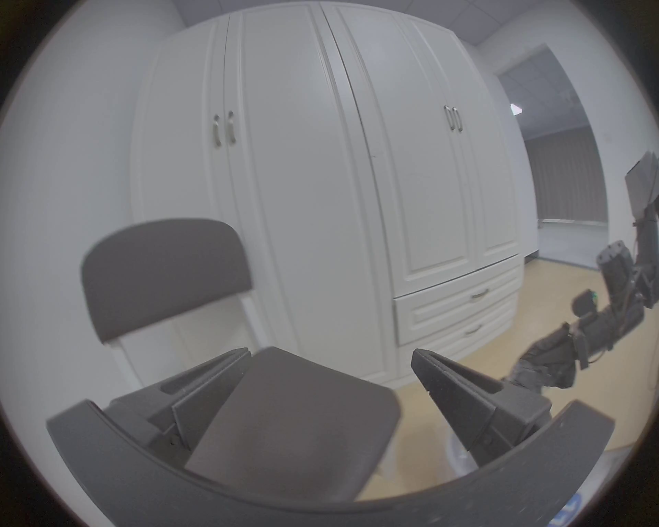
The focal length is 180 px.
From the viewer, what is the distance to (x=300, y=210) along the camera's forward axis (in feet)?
1.54

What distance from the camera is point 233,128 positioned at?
39.4 centimetres

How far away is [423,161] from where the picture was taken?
0.49 metres

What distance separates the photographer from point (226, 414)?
22.4 cm

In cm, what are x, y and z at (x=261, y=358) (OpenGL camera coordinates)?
(-16.6, -23.0, -38.7)

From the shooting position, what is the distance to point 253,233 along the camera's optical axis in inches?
18.14

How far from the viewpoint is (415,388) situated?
61.6cm

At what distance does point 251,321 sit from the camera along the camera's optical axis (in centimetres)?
43.7

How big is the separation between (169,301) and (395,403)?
0.45 metres

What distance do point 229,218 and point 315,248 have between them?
0.26 metres

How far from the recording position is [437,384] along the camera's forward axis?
6.3 centimetres

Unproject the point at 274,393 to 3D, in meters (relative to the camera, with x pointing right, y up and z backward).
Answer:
(-0.100, -0.237, -0.275)

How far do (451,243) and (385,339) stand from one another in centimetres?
41.3

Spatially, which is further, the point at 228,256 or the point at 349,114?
the point at 349,114

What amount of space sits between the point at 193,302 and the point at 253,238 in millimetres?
224

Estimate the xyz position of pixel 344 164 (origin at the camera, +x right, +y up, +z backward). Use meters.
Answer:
(0.044, 0.282, -0.460)

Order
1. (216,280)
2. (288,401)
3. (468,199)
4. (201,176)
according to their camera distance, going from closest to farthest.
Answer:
(288,401) < (216,280) < (201,176) < (468,199)

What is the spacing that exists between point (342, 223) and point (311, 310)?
0.882ft

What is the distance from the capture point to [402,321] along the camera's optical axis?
55.8 centimetres

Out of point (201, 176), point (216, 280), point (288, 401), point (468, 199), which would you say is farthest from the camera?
point (468, 199)

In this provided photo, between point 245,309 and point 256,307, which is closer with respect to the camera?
point 245,309

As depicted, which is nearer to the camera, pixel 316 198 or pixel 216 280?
pixel 216 280

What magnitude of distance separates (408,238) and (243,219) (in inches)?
19.31
